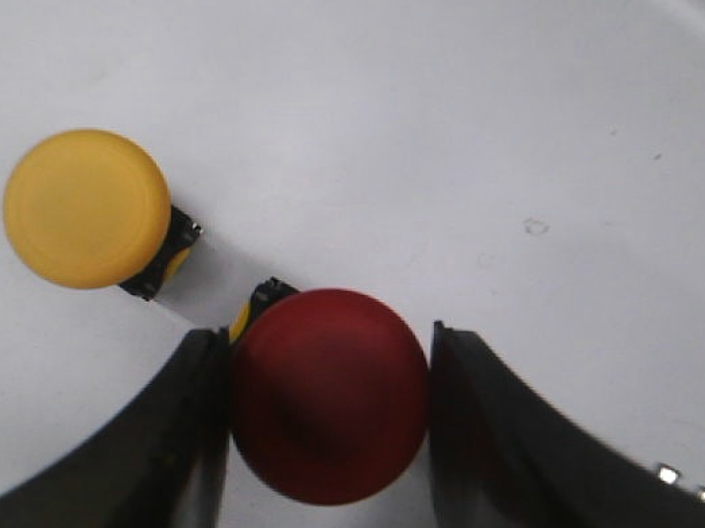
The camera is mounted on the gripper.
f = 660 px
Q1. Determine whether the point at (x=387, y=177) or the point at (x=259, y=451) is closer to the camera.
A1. The point at (x=259, y=451).

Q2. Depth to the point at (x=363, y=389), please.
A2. 12.1 cm.

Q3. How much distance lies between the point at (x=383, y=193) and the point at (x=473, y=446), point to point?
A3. 15.5 cm.

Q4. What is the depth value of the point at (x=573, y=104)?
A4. 25.9 cm.

